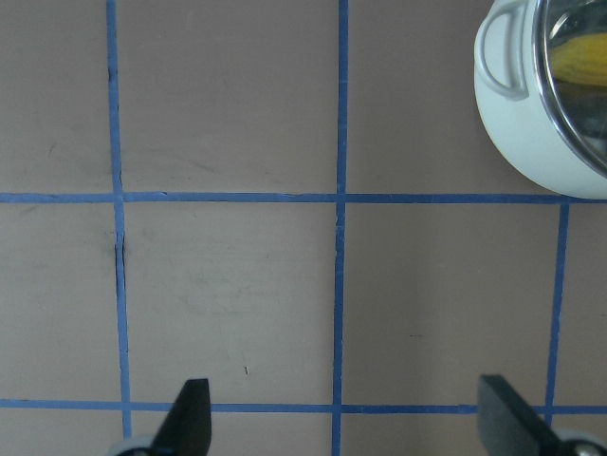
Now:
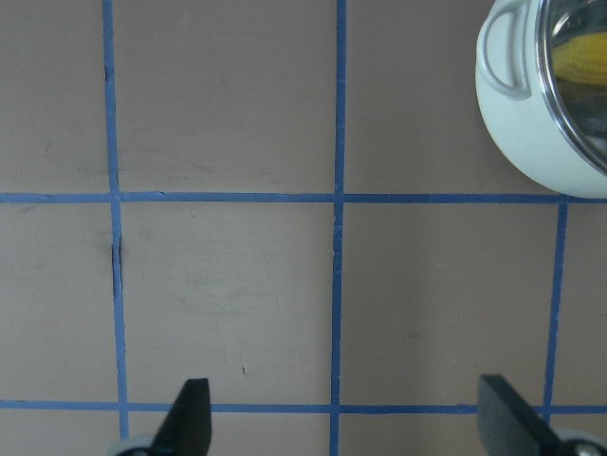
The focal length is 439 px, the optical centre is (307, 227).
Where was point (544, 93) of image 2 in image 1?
[542, 94]
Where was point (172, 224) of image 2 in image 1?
[174, 224]
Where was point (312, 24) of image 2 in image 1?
[314, 25]
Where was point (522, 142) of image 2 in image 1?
[522, 142]
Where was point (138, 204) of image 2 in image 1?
[141, 204]
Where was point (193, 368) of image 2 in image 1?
[196, 367]
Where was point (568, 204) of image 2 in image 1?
[570, 205]
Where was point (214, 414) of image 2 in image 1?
[215, 414]
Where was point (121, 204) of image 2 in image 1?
[124, 204]
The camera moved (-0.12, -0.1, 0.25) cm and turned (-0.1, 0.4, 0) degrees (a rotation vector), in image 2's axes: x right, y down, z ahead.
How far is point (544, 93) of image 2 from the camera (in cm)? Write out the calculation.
In image 1: (542, 94)
Lens distortion: small
With the camera's turn undone = (542, 94) rotated by (0.1, -0.4, 0) degrees = (538, 94)
Parallax in x = 538 − 544 = -6 px, too small to triangulate
Depth ≈ 32.3 cm
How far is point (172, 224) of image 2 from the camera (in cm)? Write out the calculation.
In image 1: (174, 224)
Lens distortion: small
With the camera's turn undone = (174, 224) rotated by (0.1, -0.4, 0) degrees = (171, 223)
Parallax in x = 171 − 172 = -1 px, too small to triangulate
Depth ≈ 47.3 cm
